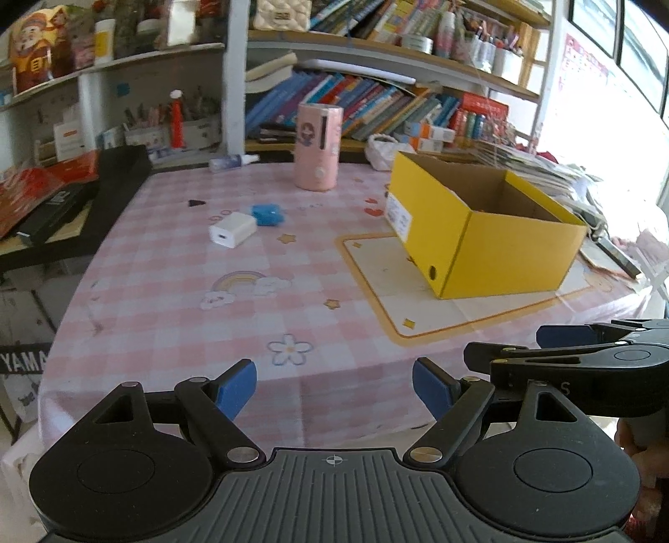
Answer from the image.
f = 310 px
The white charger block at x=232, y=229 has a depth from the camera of 38.5 centimetres.
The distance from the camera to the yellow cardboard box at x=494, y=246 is 31.3 centimetres.
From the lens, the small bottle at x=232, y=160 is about 62.1 centimetres away.
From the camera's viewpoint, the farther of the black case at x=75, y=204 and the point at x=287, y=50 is the point at x=287, y=50.
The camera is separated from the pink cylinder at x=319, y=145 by 51.2 centimetres.
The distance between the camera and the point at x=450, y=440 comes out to 6.4 centimetres.
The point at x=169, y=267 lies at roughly 35.0 centimetres from the camera.
